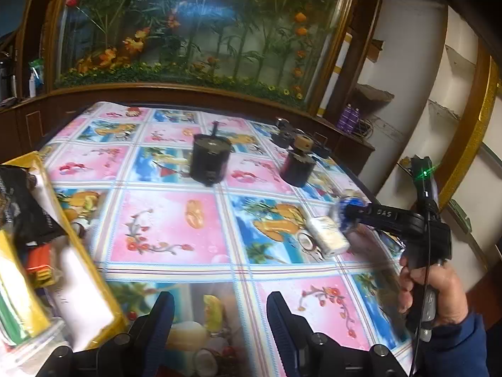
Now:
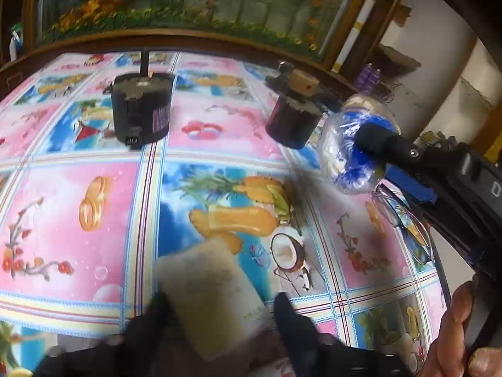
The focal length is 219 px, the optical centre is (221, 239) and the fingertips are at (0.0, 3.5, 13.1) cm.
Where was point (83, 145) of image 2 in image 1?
[168, 180]
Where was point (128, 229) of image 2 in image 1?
[222, 228]
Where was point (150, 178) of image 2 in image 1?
[224, 203]
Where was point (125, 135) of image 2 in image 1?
[206, 176]
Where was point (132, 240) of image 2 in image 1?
[226, 233]
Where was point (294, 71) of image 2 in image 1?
[296, 134]
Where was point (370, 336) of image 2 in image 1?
[365, 288]
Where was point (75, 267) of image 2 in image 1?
[194, 247]
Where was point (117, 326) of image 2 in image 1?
[230, 274]
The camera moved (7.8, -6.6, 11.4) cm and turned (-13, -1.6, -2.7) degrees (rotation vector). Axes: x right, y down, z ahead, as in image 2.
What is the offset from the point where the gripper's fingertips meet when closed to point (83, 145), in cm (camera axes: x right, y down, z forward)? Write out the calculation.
In image 1: (168, 180)
Lens distortion: too large to triangulate
Depth ≈ 17.8 cm
Right of the camera ≈ -14.3 cm
Down from the camera ≈ -9.7 cm
From the fingertips = (right, down, depth) − fingertips = (-14.3, -9.7, 17.8) − (0.0, 3.5, 13.1) = (-14.3, -13.2, 4.7) cm
Is that point where the fingertips would close? no
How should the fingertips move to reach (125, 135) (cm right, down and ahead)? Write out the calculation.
In image 1: (206, 176)
Lens distortion: too large to triangulate
Depth ≈ 17.4 cm
Right of the camera ≈ -8.9 cm
Down from the camera ≈ -9.7 cm
From the fingertips = (right, down, depth) − fingertips = (-8.9, -9.7, 17.4) − (0.0, 3.5, 13.1) = (-8.9, -13.2, 4.3) cm
Is that point where the fingertips would close? no
